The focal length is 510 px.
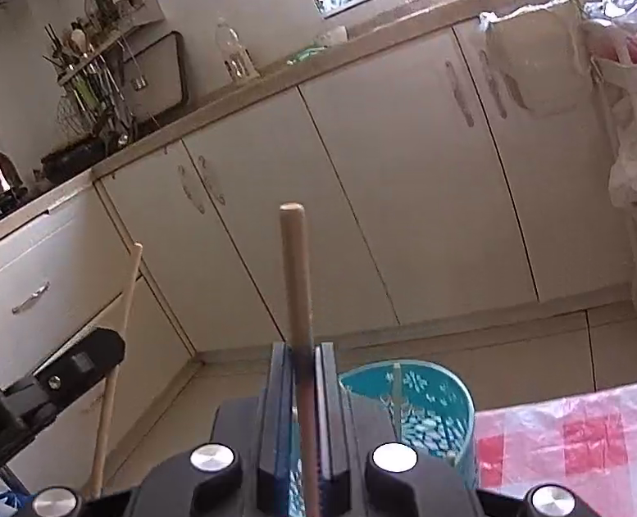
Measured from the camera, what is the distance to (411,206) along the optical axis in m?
1.135

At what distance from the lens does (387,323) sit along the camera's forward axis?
133.4 cm

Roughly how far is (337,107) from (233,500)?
106.7cm

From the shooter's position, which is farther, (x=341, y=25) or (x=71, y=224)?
(x=341, y=25)

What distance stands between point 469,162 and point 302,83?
403 millimetres

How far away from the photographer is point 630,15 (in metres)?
0.573

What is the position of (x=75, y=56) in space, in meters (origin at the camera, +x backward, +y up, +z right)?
(-1.682, 0.780, -0.944)

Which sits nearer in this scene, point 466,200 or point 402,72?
point 402,72

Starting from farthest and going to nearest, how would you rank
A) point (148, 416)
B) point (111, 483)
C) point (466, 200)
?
point (148, 416) > point (111, 483) > point (466, 200)

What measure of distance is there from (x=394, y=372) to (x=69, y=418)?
1177mm

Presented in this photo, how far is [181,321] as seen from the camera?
5.300 ft

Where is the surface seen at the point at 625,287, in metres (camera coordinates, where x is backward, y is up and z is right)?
(-1.032, -0.074, 0.722)

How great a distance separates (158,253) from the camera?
1491mm

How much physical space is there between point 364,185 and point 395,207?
88mm

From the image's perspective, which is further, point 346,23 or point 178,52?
point 178,52

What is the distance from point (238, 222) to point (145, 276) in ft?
1.405

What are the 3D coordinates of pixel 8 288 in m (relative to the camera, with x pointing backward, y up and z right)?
(-1.120, -0.085, -0.793)

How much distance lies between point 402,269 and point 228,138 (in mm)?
534

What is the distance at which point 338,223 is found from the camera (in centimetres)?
122.3

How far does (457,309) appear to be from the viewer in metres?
1.235

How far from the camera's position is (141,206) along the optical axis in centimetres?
142.3

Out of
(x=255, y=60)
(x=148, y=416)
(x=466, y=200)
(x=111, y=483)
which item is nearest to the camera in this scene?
(x=466, y=200)

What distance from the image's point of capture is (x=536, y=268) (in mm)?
1095
